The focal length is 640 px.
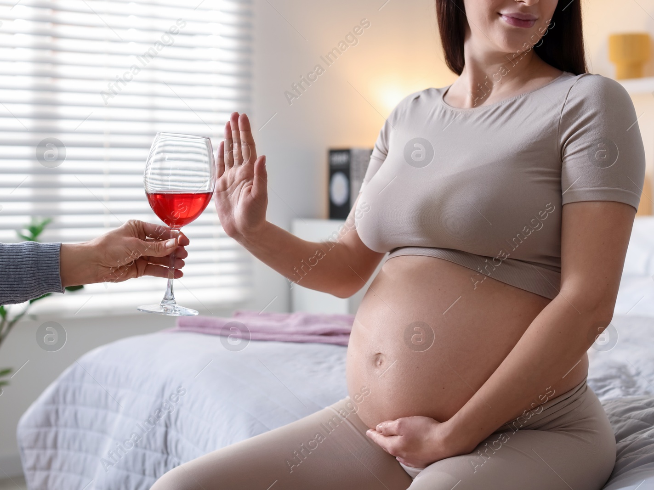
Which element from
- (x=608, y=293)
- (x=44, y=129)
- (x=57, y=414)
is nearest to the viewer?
(x=608, y=293)

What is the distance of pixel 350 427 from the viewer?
3.32ft

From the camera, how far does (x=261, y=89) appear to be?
3.33 meters

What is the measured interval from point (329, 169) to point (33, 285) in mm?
2518

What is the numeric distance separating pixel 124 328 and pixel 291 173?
3.83ft

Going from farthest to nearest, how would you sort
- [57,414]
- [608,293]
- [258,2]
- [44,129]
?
1. [258,2]
2. [44,129]
3. [57,414]
4. [608,293]

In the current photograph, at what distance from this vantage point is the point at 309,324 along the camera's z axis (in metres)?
2.14

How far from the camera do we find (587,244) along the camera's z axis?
868mm

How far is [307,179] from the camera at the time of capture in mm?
3506

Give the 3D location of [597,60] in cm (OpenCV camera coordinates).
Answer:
(133, -91, 316)

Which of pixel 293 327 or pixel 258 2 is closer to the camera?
pixel 293 327

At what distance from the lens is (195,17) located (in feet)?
10.3

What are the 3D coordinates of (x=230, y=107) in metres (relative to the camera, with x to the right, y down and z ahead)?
(-0.49, -0.70, 3.26)

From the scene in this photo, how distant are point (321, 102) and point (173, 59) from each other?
2.77 feet

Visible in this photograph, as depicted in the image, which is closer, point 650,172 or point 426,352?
point 426,352

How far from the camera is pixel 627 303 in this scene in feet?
7.92

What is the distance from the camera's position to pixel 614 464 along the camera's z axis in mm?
952

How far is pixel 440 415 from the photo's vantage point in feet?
3.03

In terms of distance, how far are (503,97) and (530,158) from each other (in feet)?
0.57

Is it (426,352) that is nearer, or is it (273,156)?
(426,352)

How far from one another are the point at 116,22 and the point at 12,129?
0.68m

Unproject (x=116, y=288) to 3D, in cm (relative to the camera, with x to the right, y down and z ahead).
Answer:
(-97, 20, 295)

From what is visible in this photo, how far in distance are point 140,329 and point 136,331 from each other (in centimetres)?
2
